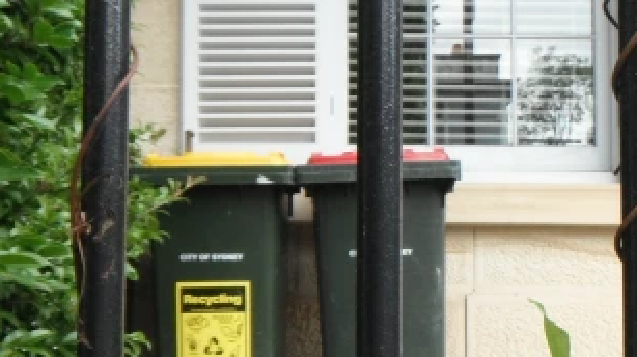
I need the actual distance from the green wheelie bin at (418, 295) to the yellow bin lid at (214, 158), not the on-screen one. Reply in plain English.
Answer:
The actual distance between the green wheelie bin at (418, 295) and the yellow bin lid at (214, 158) is close to 0.84 m.
